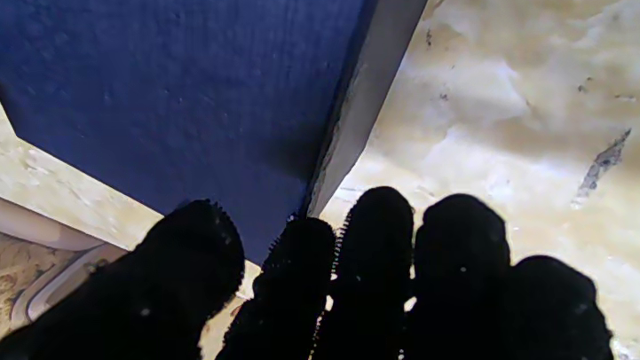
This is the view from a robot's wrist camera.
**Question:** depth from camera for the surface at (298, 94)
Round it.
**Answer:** The surface at (298, 94) sits about 11 cm away.

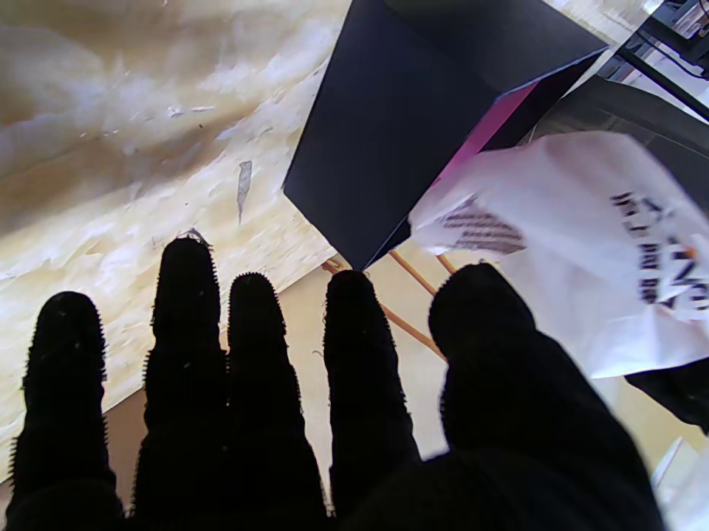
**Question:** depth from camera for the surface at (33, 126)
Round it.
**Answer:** The surface at (33, 126) sits about 11 cm away.

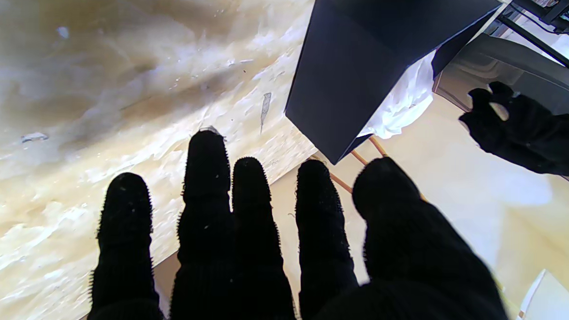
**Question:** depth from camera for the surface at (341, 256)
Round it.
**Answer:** The surface at (341, 256) sits about 10 cm away.

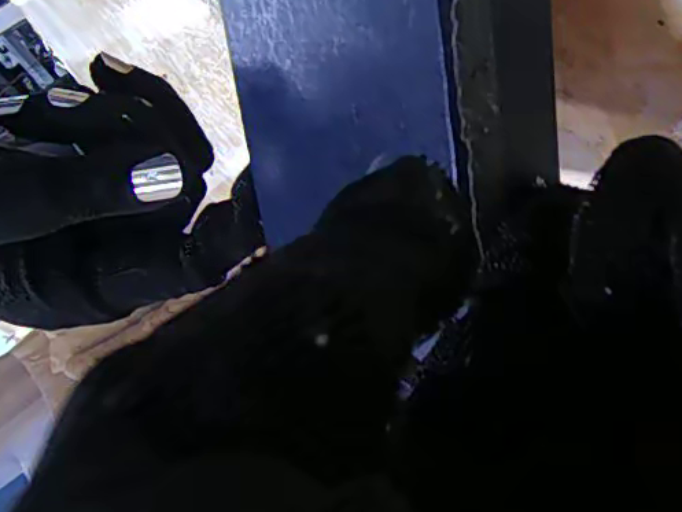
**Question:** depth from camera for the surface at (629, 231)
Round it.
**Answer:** The surface at (629, 231) sits about 10 cm away.

